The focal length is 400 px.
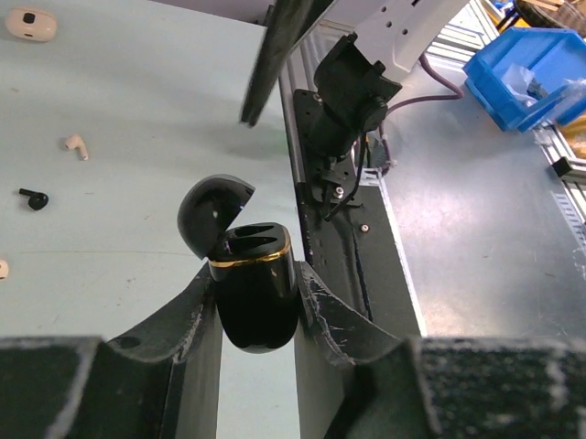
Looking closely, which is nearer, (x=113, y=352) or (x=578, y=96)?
(x=113, y=352)

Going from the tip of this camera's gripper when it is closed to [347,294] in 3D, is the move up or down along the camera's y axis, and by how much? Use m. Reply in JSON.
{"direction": "down", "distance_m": 0.064}

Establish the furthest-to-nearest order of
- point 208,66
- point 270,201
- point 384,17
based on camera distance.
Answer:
point 208,66 > point 270,201 > point 384,17

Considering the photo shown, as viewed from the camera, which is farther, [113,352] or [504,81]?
[504,81]

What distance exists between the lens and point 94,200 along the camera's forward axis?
1.282 ft

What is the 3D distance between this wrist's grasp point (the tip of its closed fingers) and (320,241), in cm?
31.7

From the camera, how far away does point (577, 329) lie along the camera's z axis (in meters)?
0.540

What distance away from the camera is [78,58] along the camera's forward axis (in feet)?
1.568

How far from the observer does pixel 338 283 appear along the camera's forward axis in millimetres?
442

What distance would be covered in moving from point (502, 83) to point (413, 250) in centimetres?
40.7

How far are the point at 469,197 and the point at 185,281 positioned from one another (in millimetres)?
440

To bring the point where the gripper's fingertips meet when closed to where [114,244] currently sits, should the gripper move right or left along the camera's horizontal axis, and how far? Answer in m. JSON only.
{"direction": "left", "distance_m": 0.164}

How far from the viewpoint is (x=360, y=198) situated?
20.24 inches

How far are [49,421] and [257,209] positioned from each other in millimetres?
431

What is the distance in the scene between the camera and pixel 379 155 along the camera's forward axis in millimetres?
576

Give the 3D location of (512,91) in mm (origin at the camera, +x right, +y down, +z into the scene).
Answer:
(418, -247, 779)

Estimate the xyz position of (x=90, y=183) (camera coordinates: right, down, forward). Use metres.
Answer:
(-0.213, -0.038, 0.399)

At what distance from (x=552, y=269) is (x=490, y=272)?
0.121 m

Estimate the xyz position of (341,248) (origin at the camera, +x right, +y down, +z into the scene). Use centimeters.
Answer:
(5.6, 3.4, 46.8)

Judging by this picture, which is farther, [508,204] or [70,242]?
[508,204]

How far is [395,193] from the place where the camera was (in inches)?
21.68

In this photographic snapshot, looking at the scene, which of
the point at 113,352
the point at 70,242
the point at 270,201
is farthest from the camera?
the point at 270,201

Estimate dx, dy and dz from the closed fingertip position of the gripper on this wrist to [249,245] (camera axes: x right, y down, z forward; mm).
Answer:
(-1, -12, -35)

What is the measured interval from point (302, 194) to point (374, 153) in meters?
0.148

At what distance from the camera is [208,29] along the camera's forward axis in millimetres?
596

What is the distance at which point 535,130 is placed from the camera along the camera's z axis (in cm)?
78.1

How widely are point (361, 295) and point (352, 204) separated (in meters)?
0.120
